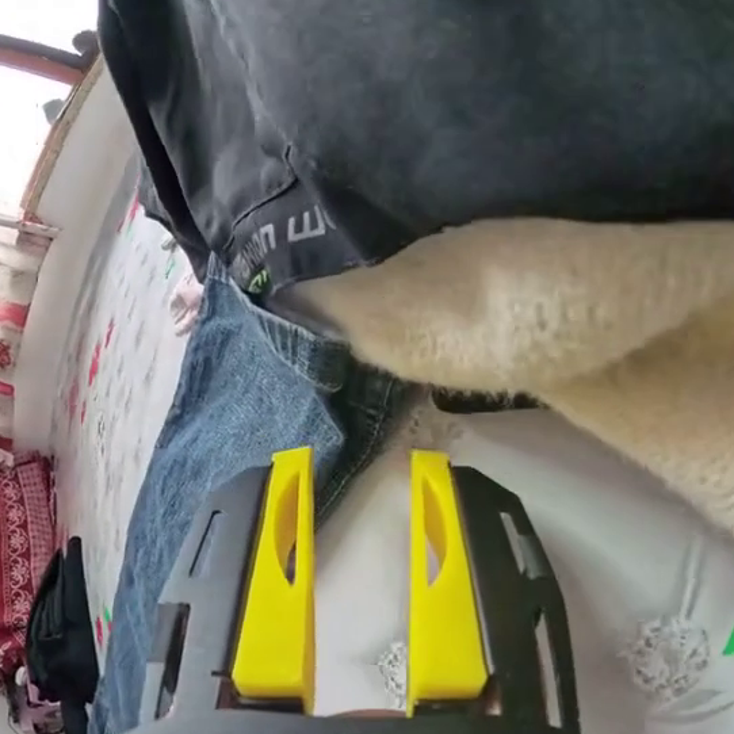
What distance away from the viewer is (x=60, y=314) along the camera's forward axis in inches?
60.73

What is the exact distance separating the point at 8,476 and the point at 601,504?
246.6 cm

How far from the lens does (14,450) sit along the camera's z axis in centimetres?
154.2

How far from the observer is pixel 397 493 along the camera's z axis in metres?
0.22

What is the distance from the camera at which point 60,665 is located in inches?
21.91

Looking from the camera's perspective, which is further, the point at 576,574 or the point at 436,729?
the point at 576,574

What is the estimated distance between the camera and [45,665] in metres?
0.53

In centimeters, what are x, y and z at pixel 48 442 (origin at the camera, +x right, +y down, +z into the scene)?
(-185.3, 32.9, 170.5)

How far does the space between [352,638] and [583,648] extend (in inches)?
5.73

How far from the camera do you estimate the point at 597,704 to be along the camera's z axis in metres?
0.11

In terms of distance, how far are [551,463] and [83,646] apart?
1.18 m

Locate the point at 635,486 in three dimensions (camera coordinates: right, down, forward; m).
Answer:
(0.123, 0.046, 0.143)

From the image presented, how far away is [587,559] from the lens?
0.14 metres

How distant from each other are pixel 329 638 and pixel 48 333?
2.08 m

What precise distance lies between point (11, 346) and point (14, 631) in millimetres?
1326

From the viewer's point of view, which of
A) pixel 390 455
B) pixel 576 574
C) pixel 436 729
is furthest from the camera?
pixel 390 455

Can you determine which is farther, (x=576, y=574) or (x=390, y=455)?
(x=390, y=455)

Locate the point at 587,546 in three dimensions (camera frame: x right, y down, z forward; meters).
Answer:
(0.104, 0.076, 0.146)

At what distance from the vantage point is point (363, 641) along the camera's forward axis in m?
0.20

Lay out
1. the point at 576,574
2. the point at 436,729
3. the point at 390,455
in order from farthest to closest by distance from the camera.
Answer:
the point at 390,455
the point at 576,574
the point at 436,729

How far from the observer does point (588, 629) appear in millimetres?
130

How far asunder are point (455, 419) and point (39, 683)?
119.4cm

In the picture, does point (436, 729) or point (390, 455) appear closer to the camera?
point (436, 729)
